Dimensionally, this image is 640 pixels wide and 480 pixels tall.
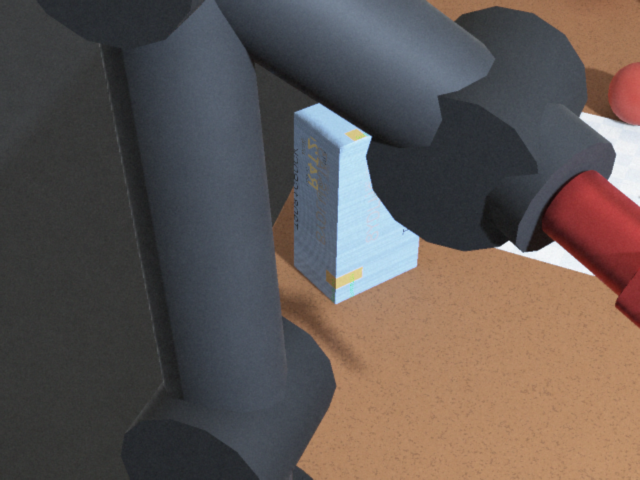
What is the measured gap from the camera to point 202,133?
0.624 metres

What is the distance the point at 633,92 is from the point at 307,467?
22.79 inches

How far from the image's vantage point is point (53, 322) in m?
2.151

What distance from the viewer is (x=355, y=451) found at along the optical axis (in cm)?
95.7

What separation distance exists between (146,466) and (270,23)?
310 mm

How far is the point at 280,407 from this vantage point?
76.3 cm

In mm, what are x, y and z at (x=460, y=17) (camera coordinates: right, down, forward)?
(85, -134, 743)

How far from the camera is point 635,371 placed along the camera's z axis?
3.381 ft

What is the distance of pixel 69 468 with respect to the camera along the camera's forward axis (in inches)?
74.54

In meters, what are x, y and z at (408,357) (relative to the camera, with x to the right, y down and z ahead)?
(0.075, 0.099, 1.040)

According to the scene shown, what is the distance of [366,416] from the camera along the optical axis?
0.986 metres

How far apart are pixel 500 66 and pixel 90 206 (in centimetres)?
182.0

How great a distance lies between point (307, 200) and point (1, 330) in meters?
1.214

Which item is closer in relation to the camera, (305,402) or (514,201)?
(514,201)

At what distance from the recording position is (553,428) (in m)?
0.979

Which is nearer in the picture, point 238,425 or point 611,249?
point 611,249

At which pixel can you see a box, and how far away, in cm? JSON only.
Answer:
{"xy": [342, 210], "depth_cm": 102.8}
